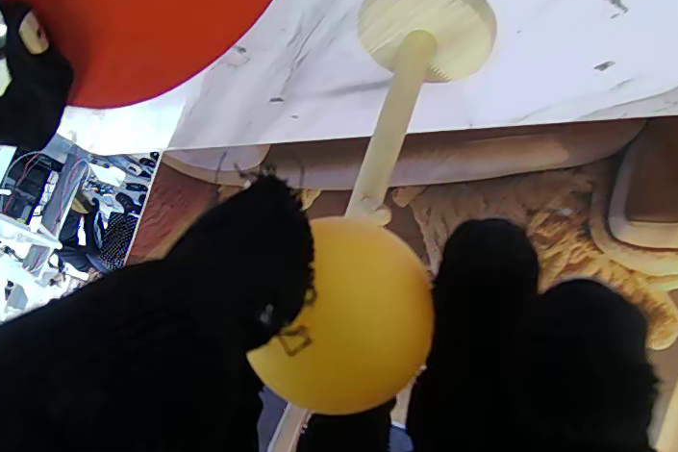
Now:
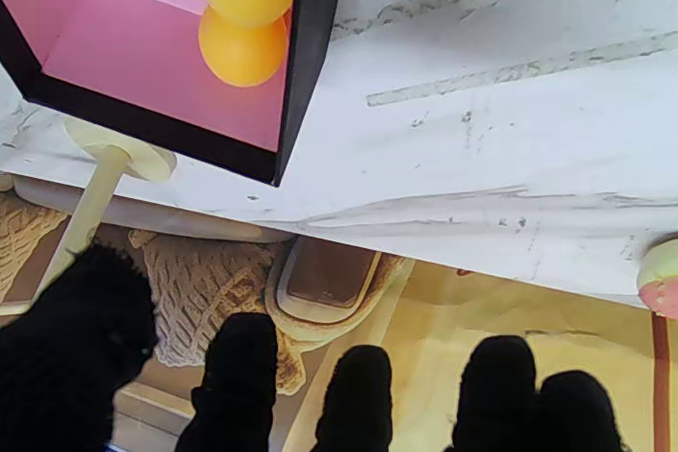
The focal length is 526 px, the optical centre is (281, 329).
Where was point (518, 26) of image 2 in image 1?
out of view
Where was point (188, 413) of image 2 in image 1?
hidden
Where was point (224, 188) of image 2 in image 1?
[564, 57]
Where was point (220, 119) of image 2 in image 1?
out of view
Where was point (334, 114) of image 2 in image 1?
out of view
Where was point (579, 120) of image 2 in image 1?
out of view
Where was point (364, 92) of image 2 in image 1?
out of view
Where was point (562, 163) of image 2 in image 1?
out of view
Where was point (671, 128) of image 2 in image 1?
out of view
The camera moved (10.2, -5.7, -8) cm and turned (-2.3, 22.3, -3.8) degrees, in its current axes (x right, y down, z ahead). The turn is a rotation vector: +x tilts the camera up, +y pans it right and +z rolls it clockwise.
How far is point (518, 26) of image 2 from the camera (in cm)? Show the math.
Match in image 1: out of view, so can't triangulate
Depth by eye: about 20.8 cm
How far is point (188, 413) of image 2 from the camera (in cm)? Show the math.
Match in image 1: hidden, so can't triangulate
Depth by eye: about 56.7 cm
